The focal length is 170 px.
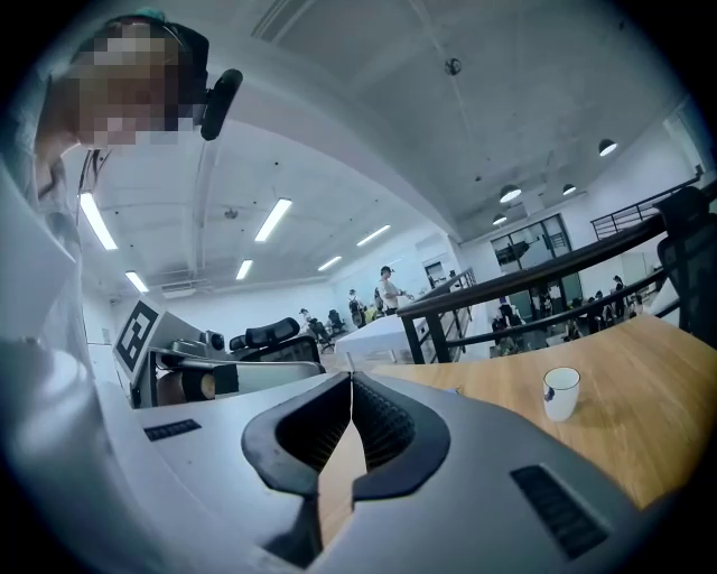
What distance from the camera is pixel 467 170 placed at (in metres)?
3.022

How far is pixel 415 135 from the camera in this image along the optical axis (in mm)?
2059

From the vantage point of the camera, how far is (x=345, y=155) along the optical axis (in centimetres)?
107.9

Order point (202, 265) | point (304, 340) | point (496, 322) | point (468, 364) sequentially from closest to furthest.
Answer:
point (468, 364) → point (304, 340) → point (202, 265) → point (496, 322)

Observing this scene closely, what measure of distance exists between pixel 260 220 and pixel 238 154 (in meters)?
1.750

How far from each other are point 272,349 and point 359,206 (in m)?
4.328

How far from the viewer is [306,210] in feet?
12.538

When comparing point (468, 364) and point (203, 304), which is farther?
point (203, 304)

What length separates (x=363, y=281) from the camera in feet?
18.997

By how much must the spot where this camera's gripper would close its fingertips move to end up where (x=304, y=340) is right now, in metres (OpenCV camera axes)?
(-0.364, 0.325, 1.041)

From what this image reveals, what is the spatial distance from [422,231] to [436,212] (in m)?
2.364

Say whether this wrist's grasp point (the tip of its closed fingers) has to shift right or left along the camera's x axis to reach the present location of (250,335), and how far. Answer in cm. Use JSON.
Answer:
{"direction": "left", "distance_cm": 61.7}

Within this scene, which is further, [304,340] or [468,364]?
[304,340]

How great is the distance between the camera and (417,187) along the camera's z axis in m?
1.986

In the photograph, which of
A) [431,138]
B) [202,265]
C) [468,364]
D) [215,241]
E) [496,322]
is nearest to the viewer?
[468,364]

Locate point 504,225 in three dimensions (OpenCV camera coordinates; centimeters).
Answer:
(547.7, -226.2, 486.5)

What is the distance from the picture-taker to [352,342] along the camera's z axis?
5.974ft

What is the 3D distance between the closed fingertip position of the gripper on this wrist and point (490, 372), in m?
0.601

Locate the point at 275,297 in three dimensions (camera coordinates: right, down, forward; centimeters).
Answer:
(-273.8, 35.5, 538.4)

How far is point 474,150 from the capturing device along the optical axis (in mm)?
2431

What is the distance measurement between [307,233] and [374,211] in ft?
6.939

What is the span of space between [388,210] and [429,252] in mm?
1832

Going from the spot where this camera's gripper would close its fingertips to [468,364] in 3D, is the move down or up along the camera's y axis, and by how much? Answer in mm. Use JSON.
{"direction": "down", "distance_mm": 243}

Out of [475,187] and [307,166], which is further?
[475,187]

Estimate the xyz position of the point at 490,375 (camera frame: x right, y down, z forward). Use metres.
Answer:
(0.431, 0.283, 0.425)

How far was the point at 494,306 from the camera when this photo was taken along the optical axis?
5.174 metres

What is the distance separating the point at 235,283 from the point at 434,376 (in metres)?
5.862
